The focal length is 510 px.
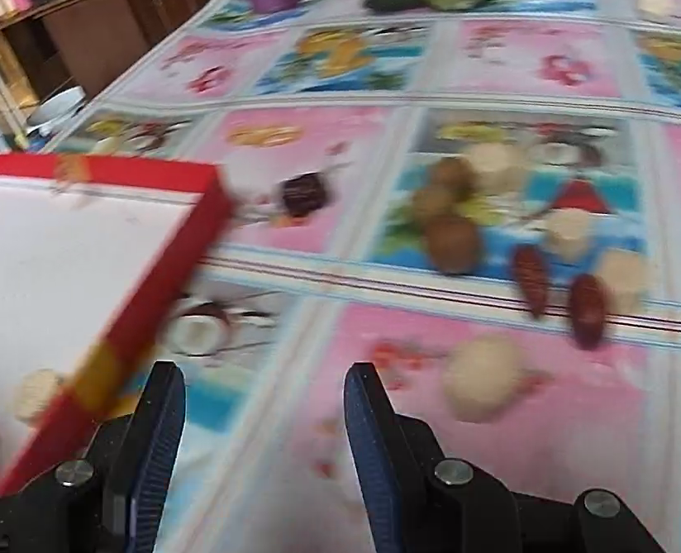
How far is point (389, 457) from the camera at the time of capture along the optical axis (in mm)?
88

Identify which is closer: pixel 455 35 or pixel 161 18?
pixel 455 35

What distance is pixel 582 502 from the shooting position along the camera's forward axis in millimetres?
75

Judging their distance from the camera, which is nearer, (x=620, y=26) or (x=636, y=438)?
(x=636, y=438)

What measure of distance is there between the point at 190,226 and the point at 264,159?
0.275 ft

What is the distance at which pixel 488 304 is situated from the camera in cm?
19.4

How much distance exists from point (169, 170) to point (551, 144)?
20.8 centimetres

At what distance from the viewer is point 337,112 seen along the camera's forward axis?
315mm

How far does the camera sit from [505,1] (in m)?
0.395

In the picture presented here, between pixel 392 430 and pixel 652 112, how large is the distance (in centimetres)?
26.5

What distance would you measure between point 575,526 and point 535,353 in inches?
4.30

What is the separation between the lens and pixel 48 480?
70 mm

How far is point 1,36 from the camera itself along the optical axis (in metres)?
1.537

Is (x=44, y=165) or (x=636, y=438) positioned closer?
(x=636, y=438)

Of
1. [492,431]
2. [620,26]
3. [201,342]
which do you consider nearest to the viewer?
[492,431]

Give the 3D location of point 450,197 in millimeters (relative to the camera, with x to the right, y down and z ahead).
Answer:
(47, -32, 211)

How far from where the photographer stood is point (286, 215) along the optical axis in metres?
0.256

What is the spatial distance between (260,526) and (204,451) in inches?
1.49

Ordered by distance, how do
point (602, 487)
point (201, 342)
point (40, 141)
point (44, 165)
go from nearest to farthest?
point (602, 487)
point (201, 342)
point (44, 165)
point (40, 141)

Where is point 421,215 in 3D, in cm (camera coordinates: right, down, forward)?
(3.5, -2.5, 21.3)

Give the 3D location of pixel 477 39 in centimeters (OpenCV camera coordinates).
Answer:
(11.0, -17.7, 35.0)

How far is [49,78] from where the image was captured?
1.808m

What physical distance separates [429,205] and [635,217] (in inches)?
3.91
